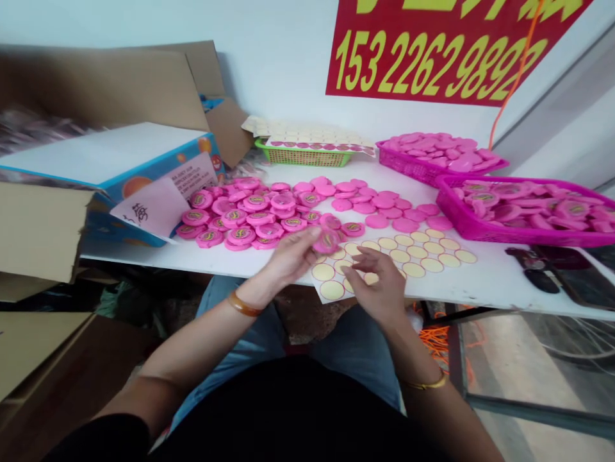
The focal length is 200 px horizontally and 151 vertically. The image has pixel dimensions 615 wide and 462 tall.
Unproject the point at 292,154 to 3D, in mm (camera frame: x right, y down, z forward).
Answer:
(-48, -320, 629)

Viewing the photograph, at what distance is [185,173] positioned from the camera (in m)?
0.39

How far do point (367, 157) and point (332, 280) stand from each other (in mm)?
651

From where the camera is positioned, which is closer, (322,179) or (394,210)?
(394,210)

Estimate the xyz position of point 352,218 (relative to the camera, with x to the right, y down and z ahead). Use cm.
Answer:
(10.6, -4.2, 48.3)

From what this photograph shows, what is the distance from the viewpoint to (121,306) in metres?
0.80

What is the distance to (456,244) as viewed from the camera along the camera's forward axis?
441mm

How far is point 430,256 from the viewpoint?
0.41 metres

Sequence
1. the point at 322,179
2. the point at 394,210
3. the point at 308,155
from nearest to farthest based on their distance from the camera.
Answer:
the point at 394,210 → the point at 322,179 → the point at 308,155

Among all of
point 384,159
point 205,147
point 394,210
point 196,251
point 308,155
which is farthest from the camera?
point 384,159

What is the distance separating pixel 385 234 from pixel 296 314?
0.76m

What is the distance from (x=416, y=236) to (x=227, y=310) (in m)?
0.42

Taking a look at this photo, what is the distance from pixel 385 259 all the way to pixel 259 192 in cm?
33.2

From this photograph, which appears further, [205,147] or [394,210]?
[394,210]

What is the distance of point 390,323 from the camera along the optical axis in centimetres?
29.3

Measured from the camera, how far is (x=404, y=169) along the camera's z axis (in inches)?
25.98

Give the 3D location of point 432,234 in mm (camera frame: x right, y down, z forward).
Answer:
(278, 11, 459)

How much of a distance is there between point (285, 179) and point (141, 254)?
0.44m

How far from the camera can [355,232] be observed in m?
0.43

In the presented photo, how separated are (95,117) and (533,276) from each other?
3.291ft

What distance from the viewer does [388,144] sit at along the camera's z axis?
0.64m

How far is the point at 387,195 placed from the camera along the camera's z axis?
1.781 feet

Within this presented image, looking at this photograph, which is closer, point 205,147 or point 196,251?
point 196,251
